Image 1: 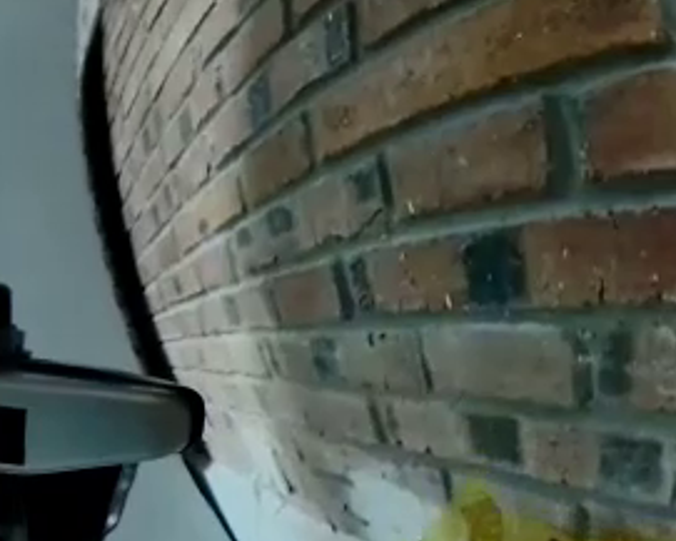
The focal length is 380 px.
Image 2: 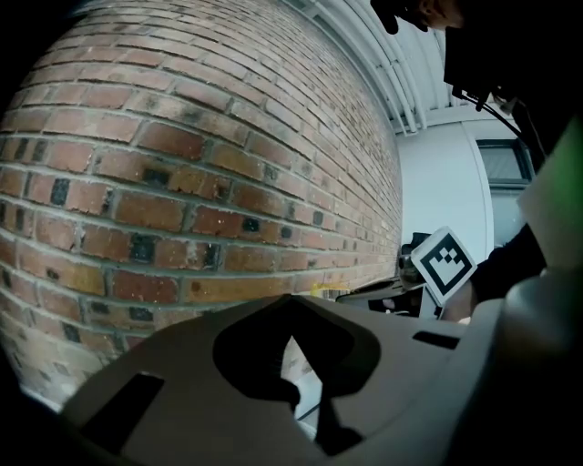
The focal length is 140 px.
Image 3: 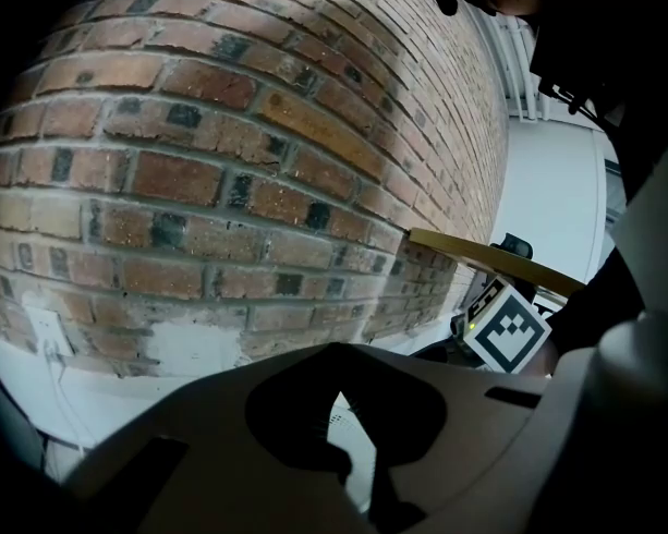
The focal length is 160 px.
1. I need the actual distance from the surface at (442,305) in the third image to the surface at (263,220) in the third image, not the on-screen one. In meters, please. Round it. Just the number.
1.05
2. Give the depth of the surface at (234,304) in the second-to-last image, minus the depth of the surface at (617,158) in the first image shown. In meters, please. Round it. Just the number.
0.09
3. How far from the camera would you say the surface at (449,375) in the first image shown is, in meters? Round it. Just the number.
0.24
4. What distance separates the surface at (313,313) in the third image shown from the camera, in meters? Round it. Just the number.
0.31
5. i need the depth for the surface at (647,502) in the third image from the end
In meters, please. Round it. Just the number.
0.13
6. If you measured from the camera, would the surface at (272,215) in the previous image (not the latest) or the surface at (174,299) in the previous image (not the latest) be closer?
surface at (174,299) in the previous image (not the latest)
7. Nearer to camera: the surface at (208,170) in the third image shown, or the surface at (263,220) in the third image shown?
surface at (208,170) in the third image shown
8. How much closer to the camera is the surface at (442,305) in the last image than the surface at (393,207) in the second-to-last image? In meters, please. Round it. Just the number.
0.15
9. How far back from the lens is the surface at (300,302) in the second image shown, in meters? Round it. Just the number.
0.09
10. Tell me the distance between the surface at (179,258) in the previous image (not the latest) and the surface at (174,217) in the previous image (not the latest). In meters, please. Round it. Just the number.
0.06
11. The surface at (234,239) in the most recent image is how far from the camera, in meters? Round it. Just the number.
0.19
